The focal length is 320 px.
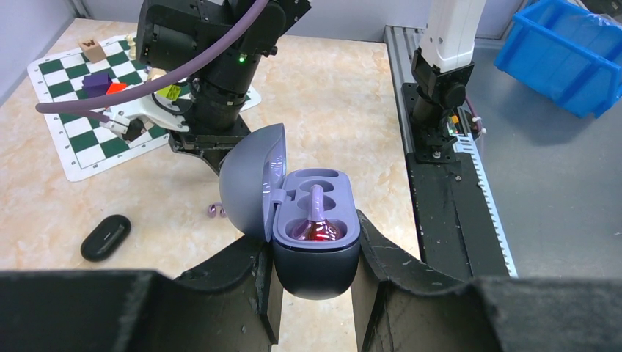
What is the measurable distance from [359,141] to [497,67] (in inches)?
15.86

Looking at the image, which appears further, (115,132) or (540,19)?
(540,19)

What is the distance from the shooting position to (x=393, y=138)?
22.41 inches

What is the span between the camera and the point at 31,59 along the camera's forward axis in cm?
62.2

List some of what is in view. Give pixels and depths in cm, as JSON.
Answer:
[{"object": "lilac charging case", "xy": [315, 271], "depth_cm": 8.9}, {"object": "seated earbud", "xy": [315, 218], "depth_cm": 9.5}]

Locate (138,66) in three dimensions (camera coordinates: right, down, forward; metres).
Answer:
(-0.352, -0.218, 0.624)

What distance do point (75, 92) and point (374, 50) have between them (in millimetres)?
605

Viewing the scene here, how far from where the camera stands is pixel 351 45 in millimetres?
719

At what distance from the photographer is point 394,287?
6.4cm

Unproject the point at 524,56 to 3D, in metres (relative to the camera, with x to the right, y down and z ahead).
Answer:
(0.427, -0.245, 0.644)

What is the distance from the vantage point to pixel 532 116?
62.2cm

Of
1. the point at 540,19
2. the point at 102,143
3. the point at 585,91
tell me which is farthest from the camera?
the point at 540,19

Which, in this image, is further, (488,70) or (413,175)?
(488,70)

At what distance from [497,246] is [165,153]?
531mm

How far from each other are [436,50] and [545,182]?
304 millimetres

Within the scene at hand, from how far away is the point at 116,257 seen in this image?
415 millimetres

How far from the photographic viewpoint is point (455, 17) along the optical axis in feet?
1.279

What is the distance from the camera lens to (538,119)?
2.027 feet
